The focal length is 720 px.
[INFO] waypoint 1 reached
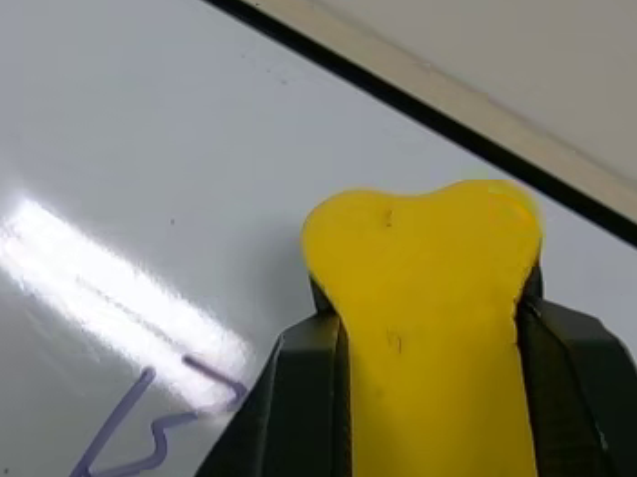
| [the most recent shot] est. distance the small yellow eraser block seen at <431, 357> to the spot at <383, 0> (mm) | 99 |
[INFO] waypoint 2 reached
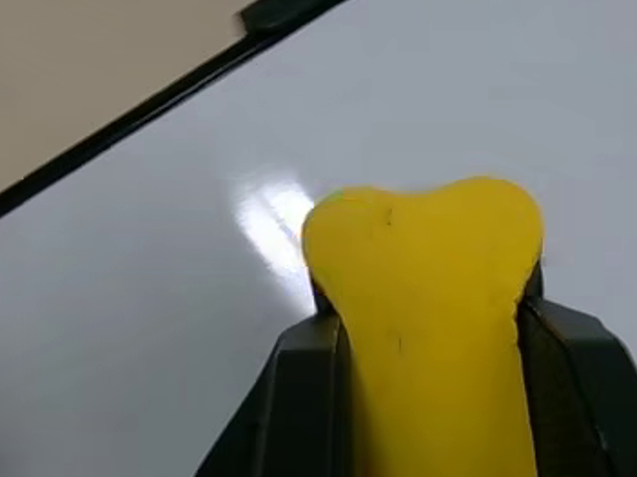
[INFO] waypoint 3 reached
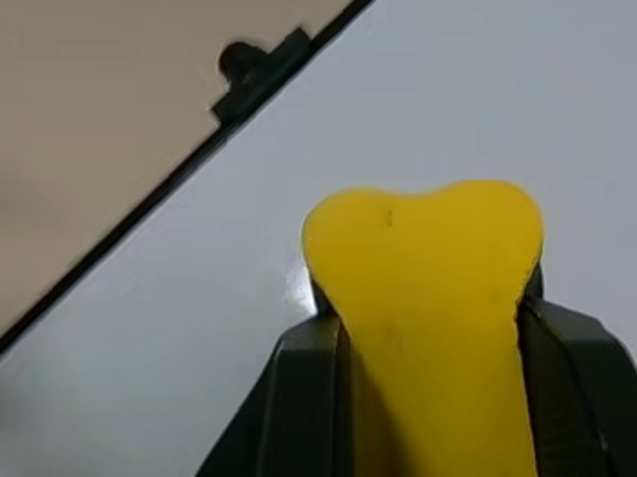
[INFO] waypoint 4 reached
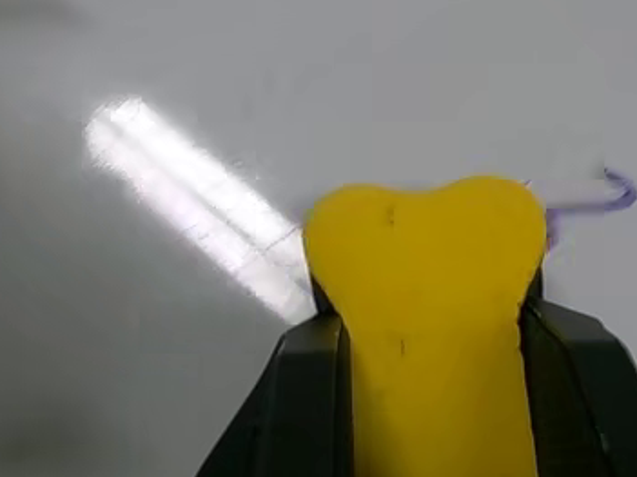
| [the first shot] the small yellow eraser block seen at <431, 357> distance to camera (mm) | 95 |
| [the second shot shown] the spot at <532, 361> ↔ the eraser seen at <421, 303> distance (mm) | 17 |
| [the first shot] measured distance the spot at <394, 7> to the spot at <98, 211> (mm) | 79 |
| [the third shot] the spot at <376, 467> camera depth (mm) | 89 |
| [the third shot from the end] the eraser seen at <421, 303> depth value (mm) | 97 |
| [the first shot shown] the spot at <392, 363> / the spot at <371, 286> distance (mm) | 12 |
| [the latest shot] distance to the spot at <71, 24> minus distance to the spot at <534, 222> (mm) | 39 |
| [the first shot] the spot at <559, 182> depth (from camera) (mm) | 143 |
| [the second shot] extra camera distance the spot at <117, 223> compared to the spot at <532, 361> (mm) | 46 |
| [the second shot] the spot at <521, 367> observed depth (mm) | 93 |
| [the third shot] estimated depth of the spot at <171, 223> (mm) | 178 |
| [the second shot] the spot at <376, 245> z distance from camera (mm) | 102 |
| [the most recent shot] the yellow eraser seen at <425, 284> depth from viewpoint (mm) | 98 |
